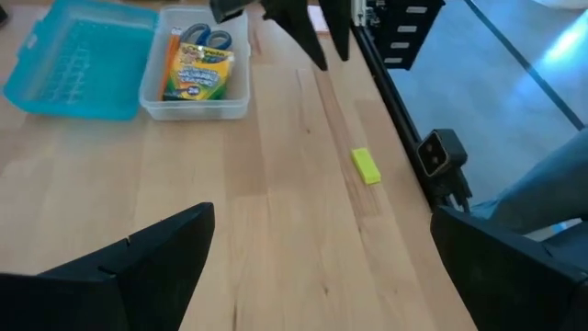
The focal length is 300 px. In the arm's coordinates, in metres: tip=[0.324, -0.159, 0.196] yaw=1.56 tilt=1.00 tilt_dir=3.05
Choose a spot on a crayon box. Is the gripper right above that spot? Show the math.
Crayon box: pixel (196, 75)
Spot straight below the gripper: (282, 321)
Error right in the picture ≈ -0.124 m
Error up in the picture ≈ 0.272 m
Picture right, in the arm's axes = (cos(yaw), sin(yaw)) = (cos(1.56), sin(1.56)) = (0.011, 1.000)
Picture up, in the arm's axes = (-sin(yaw), cos(yaw)) = (-1.000, 0.011)
Move = error right * picture right + error up * picture up = -0.124 * (0.011, 1.000) + 0.272 * (-1.000, 0.011) = (-0.273, -0.121) m
Goal = tip + move = (0.324, -0.159) + (-0.273, -0.121) = (0.051, -0.280) m
Length of the move = sqrt((-0.273)^2 + (-0.121)^2) = 0.299 m
Lined up (within 0.02 m)? 0.299 >= 0.02, so no
